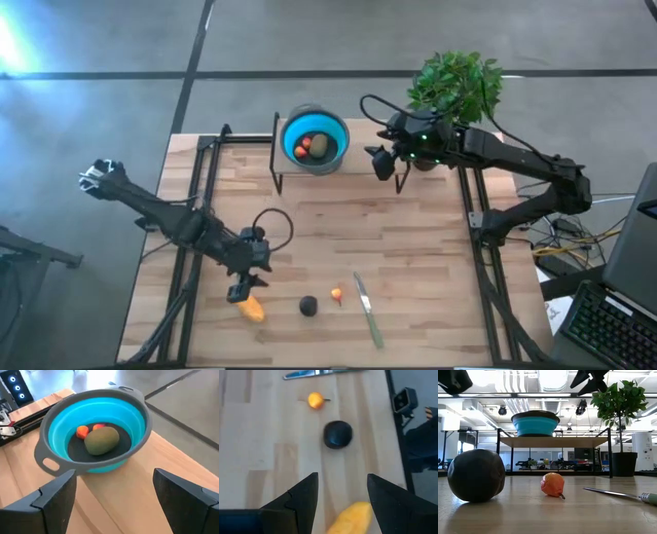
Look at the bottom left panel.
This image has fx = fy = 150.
1. Which is closest to the camera between the olive-brown oval fruit at pixel <101, 441> and the surface at <175, 423>?
olive-brown oval fruit at pixel <101, 441>
2. Which one is closer to the lens, the blue bowl at pixel <140, 414> or the surface at <161, 385>, in this image?
blue bowl at pixel <140, 414>
3. Work out how far the surface at <107, 494> is from the surface at <216, 418>. I need it in feet. No need to be exact.
7
4. Is the surface at <107, 494> nearer the camera than the surface at <216, 418> is?
yes
5. So how far away from us is the surface at <180, 378> in this picture? I need it in feet. No need to be exact.
8
6. Quick one: depth of the surface at <23, 398>? I need it in feet. No need to be exact.
7
